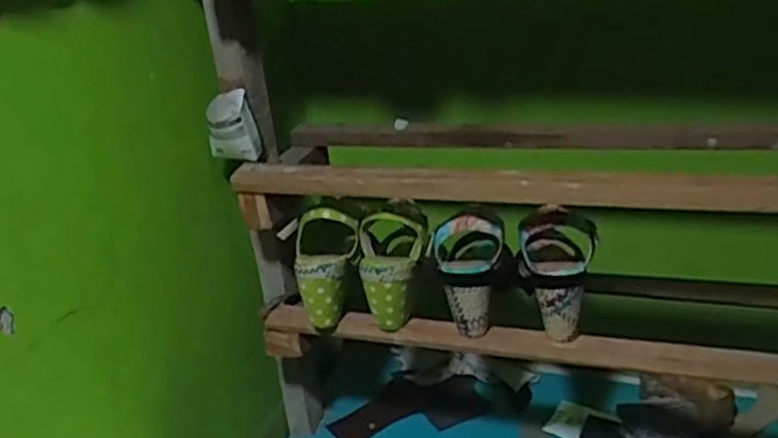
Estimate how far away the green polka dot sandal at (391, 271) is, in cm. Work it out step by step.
Opposite edges: (406, 217), (384, 331)
True size ≈ 13.7 cm
Apparent size = √((406 − 384)² + (331 − 217)²) = 116 px
Focal length ≈ 720 px
Depth = focal length × true size ÷ apparent size = 720 × 13.7 ÷ 116 = 85.0 cm
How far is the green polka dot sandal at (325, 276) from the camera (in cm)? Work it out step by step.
Opposite edges: (333, 207), (316, 329)
True size ≈ 14.8 cm
Apparent size = √((333 − 316)² + (329 − 207)²) = 123 px
Depth = focal length × true size ÷ apparent size = 720 × 14.8 ÷ 123 = 86.6 cm
